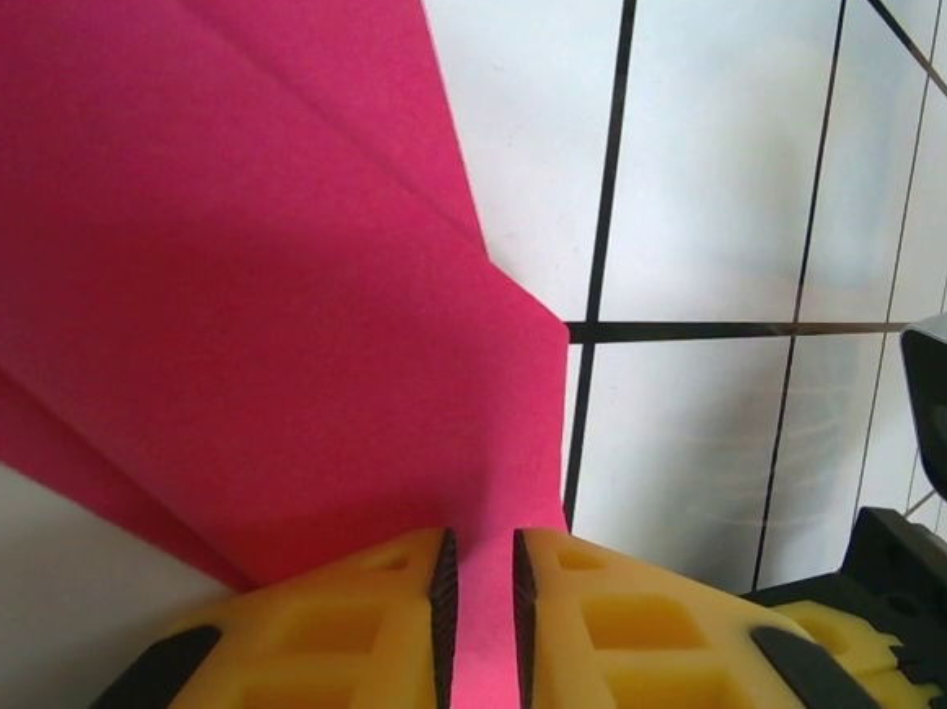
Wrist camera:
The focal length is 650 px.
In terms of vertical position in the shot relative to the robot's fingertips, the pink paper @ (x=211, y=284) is further up.
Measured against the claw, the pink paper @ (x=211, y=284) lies left.
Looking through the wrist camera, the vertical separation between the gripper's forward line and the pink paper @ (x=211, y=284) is 4.8 cm up.
